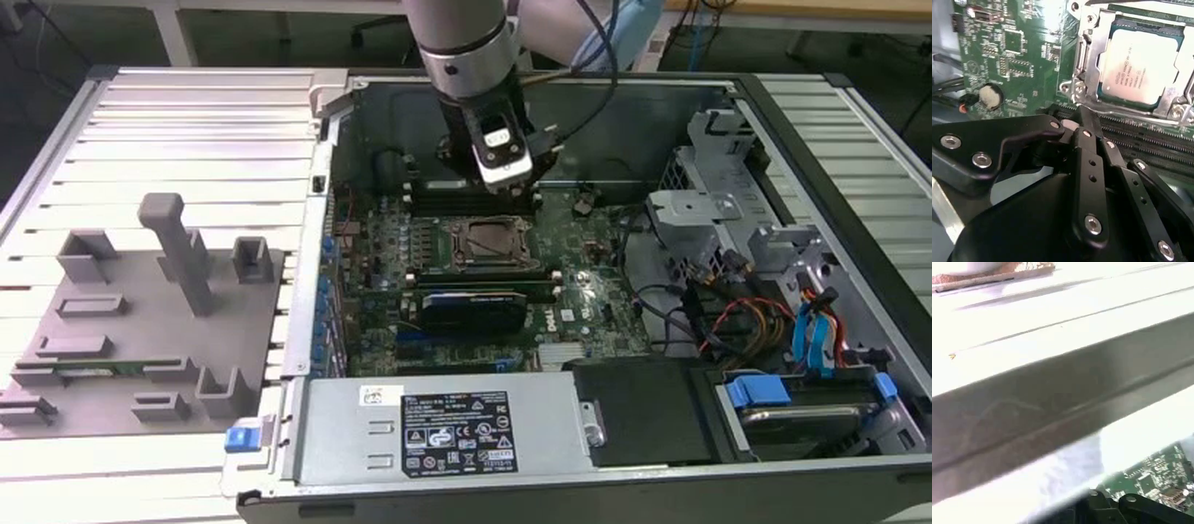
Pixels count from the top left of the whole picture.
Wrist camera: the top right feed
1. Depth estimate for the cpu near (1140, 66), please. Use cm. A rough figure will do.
14
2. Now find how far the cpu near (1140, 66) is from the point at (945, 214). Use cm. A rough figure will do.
13
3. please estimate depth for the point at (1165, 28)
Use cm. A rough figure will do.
12
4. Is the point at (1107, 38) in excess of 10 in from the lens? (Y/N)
N
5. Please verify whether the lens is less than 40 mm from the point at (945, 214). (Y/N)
N
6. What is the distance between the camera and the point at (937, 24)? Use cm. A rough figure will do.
19
